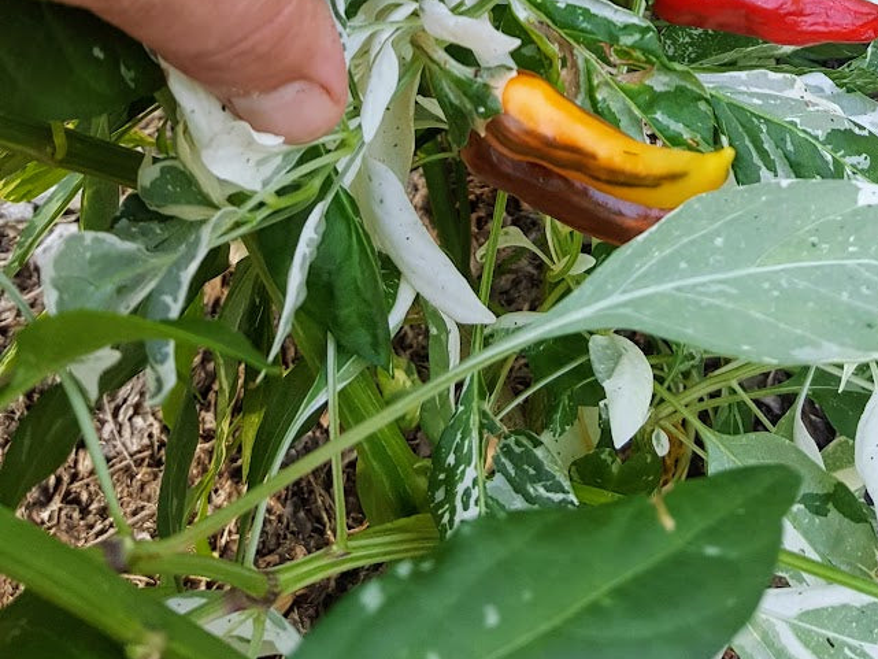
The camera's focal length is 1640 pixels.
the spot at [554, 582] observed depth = 23 centimeters
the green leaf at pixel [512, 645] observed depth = 23 centimeters
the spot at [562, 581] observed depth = 23 centimeters
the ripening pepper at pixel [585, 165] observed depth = 30 centimeters
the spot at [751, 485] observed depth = 23 centimeters
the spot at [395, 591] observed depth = 23 centimeters
